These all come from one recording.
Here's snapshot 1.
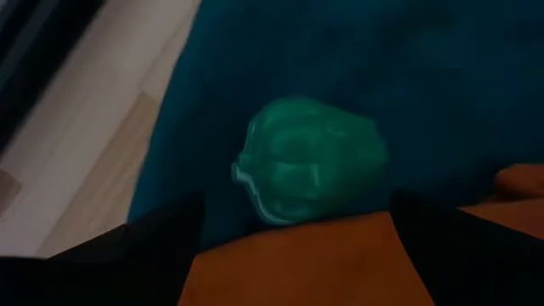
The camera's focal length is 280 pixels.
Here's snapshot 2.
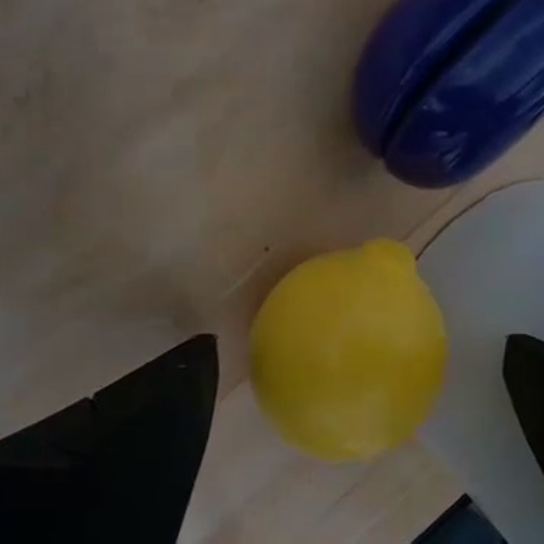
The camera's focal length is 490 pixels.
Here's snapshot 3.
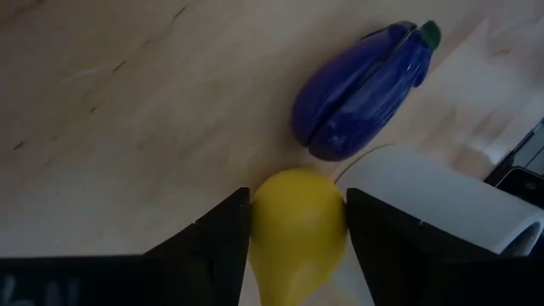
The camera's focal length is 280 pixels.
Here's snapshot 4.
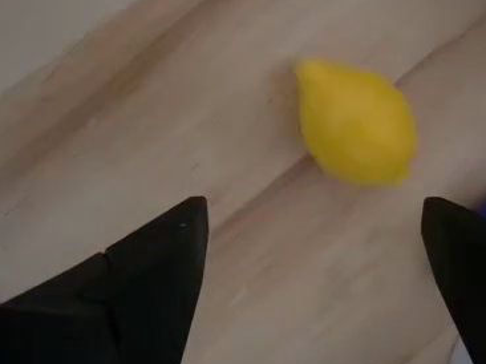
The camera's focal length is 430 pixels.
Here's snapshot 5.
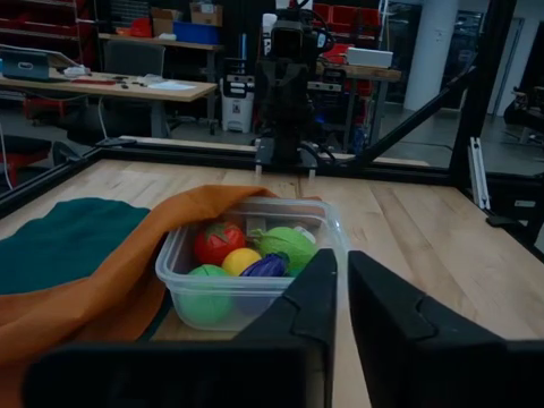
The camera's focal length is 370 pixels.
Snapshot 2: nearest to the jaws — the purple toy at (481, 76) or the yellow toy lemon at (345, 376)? the yellow toy lemon
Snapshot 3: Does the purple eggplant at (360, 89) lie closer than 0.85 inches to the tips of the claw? no
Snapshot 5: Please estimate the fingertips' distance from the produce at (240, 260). 10.3 inches
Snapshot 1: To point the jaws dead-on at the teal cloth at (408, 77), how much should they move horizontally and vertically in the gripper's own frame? right by 2.0 inches / up by 1.8 inches
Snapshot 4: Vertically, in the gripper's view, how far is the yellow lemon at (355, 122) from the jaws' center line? up by 0.3 inches
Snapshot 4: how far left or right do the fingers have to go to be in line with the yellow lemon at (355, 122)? right by 0.8 inches
